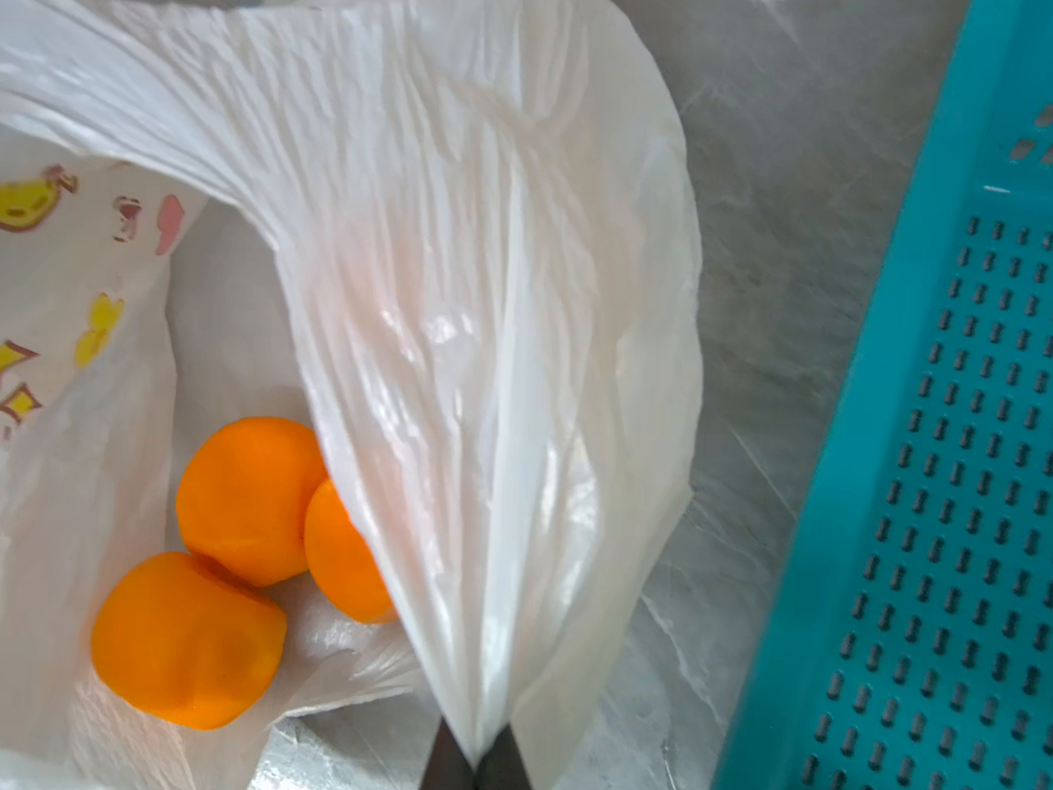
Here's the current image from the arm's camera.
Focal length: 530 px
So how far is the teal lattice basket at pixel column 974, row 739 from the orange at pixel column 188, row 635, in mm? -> 293 millimeters
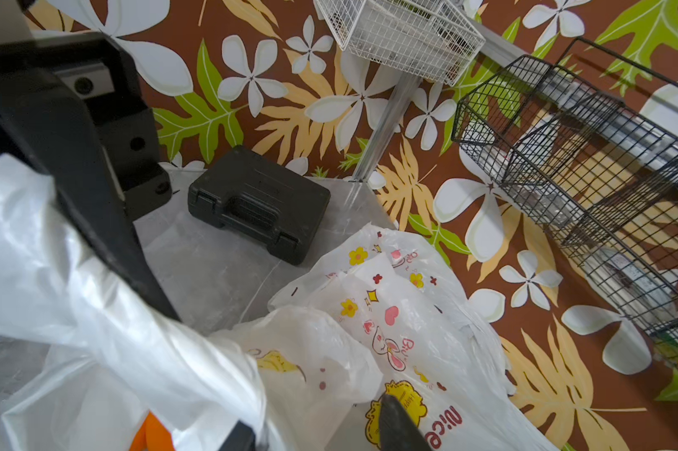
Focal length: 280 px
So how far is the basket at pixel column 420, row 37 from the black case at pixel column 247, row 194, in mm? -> 380 millimeters
